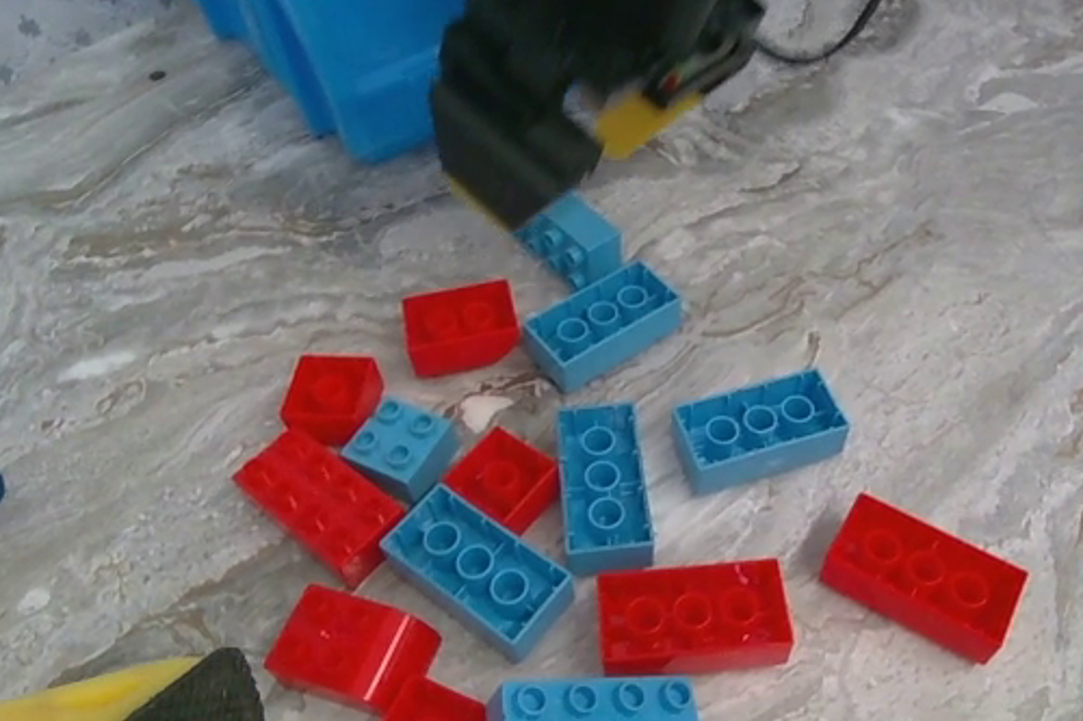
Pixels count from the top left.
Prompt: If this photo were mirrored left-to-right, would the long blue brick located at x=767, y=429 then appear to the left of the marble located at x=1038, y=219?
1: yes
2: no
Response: 2

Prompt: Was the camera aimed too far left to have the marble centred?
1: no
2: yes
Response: 2

